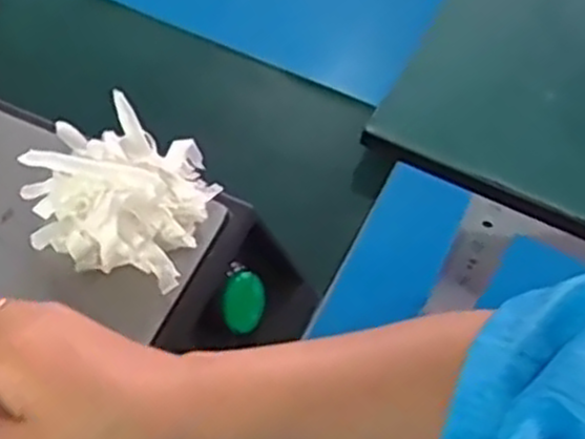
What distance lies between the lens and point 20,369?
322 mm

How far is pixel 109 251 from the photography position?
15.88 inches

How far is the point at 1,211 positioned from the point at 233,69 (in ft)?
0.84

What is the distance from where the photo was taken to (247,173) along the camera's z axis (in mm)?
643

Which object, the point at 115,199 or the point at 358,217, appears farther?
the point at 358,217

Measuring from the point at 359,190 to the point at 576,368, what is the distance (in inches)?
10.86

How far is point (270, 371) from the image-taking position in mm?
377

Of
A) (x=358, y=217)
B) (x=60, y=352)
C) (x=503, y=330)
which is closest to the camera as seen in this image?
(x=60, y=352)

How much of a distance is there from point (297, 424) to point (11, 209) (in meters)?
0.20

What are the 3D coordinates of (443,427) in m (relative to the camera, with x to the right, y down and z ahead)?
(0.067, 0.093, 0.373)

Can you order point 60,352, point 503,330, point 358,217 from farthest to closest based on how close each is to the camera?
point 358,217 → point 503,330 → point 60,352

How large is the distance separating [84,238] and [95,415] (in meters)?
0.11

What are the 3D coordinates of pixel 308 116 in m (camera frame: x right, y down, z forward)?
(0.011, -0.080, 0.619)

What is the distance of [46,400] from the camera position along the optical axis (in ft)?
1.06

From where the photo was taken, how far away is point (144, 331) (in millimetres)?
416

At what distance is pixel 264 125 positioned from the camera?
63.5 centimetres

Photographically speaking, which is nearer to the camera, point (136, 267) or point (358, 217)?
point (136, 267)

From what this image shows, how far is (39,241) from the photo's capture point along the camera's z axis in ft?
1.39

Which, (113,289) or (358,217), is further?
(358,217)

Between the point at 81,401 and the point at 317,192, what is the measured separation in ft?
1.02

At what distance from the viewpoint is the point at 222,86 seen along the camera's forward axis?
641 millimetres

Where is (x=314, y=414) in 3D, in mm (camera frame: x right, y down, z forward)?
(9, 89, 376)

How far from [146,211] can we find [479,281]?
1.119 feet
